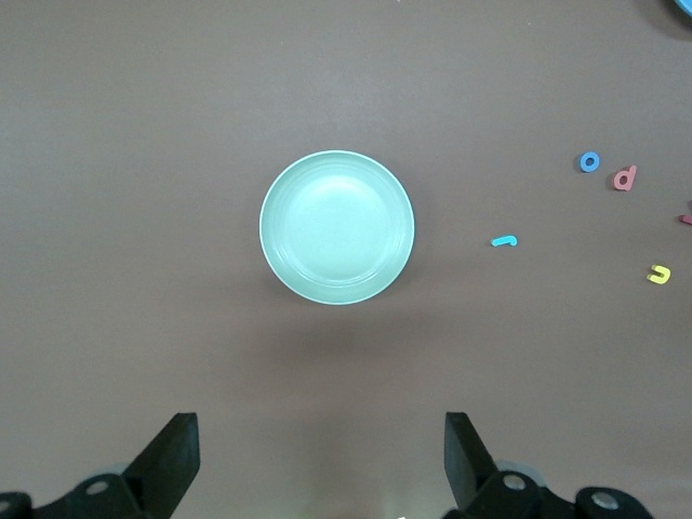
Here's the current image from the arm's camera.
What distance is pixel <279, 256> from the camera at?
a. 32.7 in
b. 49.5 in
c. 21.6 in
c.
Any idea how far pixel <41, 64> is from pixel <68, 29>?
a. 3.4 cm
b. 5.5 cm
b.
